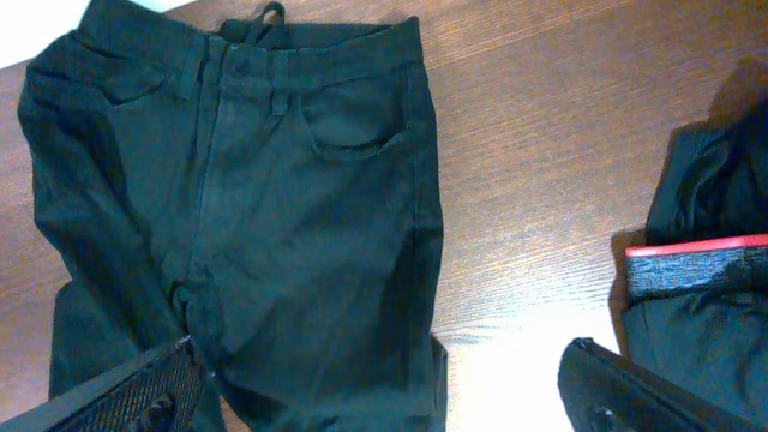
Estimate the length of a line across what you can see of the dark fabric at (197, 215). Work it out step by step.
True size: about 37.4 cm
Opposite edges: (35, 215), (441, 215)
Size in the image = 441 - 35 = 406 px
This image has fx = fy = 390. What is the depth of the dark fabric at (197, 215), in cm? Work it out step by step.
Distance from the camera = focal length * true size / size in the image = 390 * 37.4 / 406 = 35.9 cm
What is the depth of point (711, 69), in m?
0.374
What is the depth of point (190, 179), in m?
0.380
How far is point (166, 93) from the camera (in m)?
0.376
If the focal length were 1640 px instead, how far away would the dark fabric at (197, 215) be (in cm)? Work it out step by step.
Distance from the camera = focal length * true size / size in the image = 1640 * 37.4 / 406 = 151.1 cm
